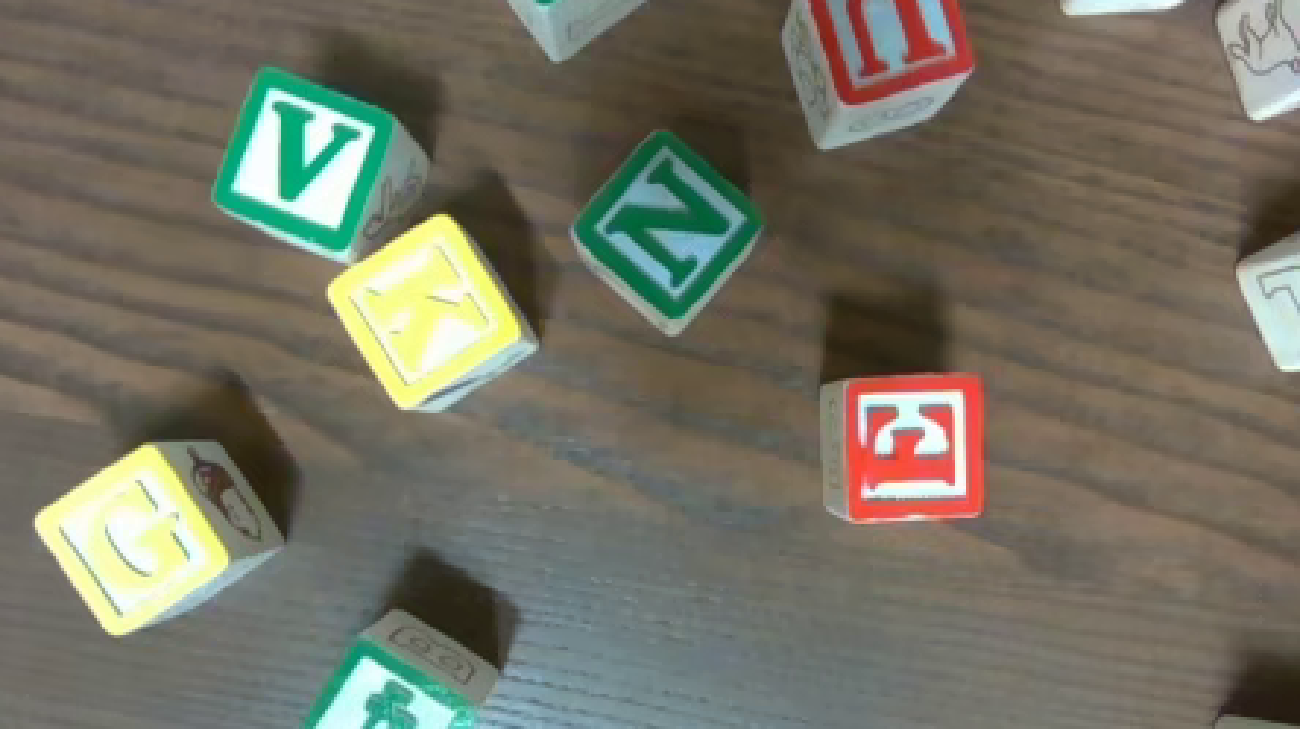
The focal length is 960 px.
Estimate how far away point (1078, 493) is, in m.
0.231
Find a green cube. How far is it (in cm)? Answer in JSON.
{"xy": [385, 721], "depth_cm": 19.6}
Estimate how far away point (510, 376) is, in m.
0.224
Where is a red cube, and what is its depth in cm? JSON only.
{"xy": [912, 446], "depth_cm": 19.8}
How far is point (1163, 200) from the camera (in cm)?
22.9
